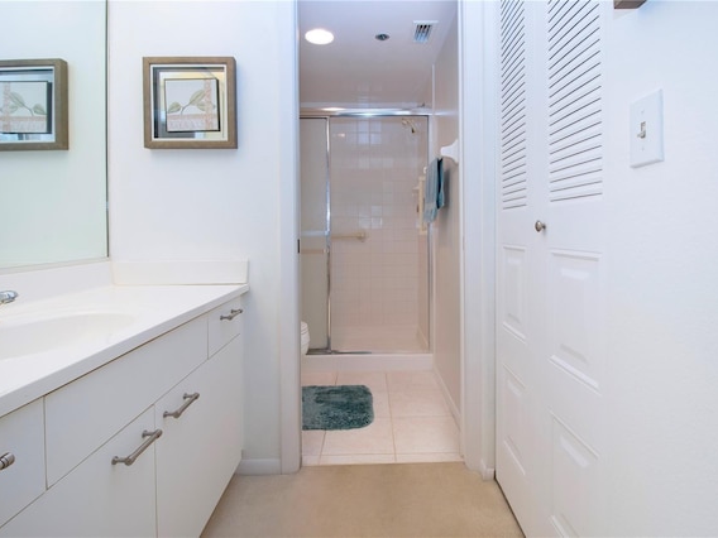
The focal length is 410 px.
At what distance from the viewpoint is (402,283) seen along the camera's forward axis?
391 centimetres

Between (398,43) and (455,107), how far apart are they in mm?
640

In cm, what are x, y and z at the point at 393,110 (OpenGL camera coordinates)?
(28, 126, -329)

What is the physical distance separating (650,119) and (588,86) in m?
0.27

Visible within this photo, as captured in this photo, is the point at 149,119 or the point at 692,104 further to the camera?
the point at 149,119

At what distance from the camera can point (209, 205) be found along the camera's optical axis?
169 cm

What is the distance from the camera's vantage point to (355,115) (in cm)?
328

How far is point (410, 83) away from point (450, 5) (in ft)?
3.37

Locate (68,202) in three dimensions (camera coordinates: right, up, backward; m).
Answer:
(-1.02, 0.23, -1.50)

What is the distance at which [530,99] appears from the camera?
1251mm

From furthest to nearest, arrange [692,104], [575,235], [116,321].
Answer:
[116,321] → [575,235] → [692,104]

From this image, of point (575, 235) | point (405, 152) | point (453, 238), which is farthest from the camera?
point (405, 152)

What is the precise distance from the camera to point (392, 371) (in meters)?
3.03

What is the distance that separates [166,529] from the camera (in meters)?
1.03

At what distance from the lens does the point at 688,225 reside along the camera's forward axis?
0.63 m

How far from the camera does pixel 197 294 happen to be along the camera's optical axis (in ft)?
4.62

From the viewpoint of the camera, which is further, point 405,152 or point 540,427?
point 405,152

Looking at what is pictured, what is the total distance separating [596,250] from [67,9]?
1861 mm

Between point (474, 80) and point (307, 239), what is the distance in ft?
7.16

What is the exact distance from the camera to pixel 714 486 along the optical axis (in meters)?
0.58

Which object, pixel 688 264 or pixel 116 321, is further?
pixel 116 321

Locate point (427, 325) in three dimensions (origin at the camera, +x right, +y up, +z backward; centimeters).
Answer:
(56, -45, -332)

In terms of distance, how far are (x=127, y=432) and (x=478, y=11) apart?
1.81 m
